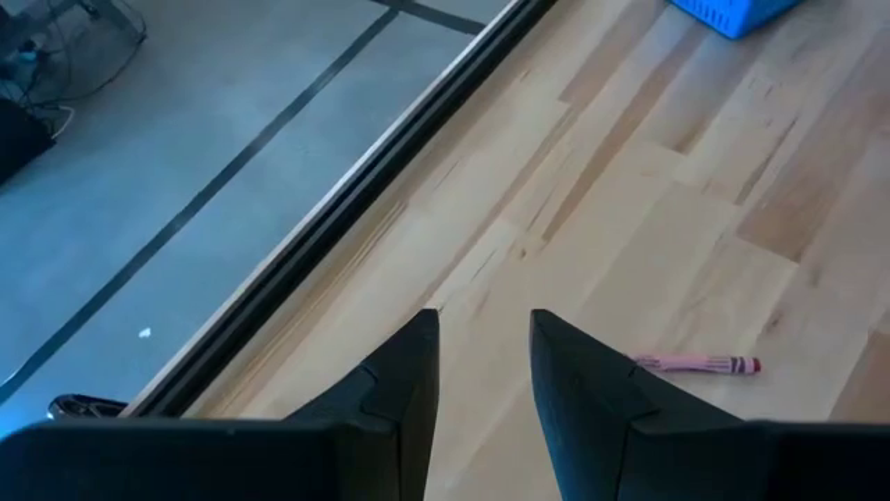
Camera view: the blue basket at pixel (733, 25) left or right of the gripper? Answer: Right.
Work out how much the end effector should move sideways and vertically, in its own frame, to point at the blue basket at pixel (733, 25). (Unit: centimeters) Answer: Right 21.0 cm and up 10.4 cm.
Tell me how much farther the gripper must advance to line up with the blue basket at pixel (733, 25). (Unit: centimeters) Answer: About 28.9 cm.
